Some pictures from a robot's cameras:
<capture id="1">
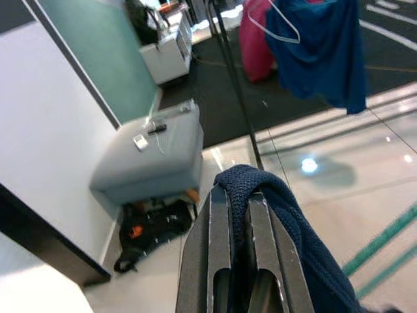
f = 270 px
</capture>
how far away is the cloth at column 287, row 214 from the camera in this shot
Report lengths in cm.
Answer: 9.7
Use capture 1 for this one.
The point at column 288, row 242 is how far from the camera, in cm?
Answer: 7.4
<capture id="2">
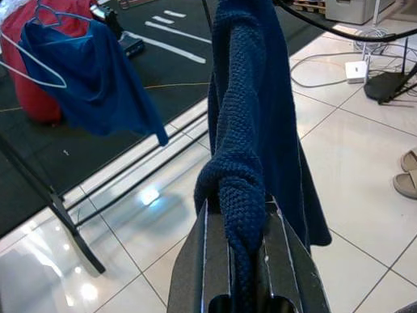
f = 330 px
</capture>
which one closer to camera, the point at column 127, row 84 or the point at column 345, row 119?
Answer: point at column 127, row 84
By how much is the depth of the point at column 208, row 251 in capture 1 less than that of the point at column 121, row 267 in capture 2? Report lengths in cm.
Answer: 108.6
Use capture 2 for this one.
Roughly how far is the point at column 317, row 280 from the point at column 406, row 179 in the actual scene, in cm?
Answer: 122.7
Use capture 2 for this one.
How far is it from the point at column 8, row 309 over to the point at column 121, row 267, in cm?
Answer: 41.3
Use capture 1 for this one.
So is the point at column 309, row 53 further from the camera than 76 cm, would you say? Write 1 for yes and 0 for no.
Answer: 1
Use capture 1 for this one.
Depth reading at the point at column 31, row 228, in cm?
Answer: 92.2
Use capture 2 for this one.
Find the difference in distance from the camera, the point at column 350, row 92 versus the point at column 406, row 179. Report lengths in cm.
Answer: 39.8
